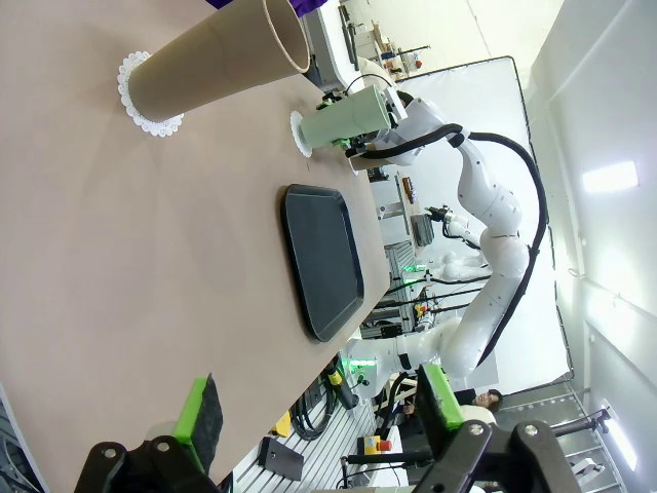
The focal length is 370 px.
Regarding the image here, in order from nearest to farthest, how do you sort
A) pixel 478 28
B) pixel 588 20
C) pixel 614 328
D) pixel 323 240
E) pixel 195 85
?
pixel 195 85 < pixel 323 240 < pixel 588 20 < pixel 614 328 < pixel 478 28

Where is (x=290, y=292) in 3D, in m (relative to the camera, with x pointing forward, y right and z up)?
(0.545, -0.047, -0.055)

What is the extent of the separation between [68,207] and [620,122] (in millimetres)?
3423

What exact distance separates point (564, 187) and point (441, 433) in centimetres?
426.0

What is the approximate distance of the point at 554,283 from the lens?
2826 millimetres

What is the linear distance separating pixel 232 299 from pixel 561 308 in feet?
12.68

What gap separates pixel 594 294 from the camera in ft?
9.75

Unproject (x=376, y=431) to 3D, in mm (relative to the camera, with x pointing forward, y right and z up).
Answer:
(1267, 200, -655)

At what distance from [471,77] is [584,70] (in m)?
1.19

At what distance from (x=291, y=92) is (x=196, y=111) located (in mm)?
368

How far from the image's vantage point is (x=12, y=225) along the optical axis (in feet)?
0.58

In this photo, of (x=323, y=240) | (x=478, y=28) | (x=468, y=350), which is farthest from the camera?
(x=478, y=28)

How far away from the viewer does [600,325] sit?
2.89 meters

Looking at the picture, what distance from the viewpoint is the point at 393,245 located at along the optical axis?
2391 millimetres

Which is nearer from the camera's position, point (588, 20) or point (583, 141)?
point (588, 20)

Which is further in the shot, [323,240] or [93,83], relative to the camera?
[323,240]

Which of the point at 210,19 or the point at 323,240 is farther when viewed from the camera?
the point at 323,240

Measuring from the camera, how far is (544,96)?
3.39 metres

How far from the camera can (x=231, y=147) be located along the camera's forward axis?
46.0cm

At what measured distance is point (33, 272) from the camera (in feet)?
0.62

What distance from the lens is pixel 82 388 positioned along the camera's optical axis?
8.12 inches

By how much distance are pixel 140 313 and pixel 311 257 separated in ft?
1.28

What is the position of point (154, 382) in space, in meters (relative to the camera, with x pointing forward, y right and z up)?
(0.272, -0.137, -0.104)
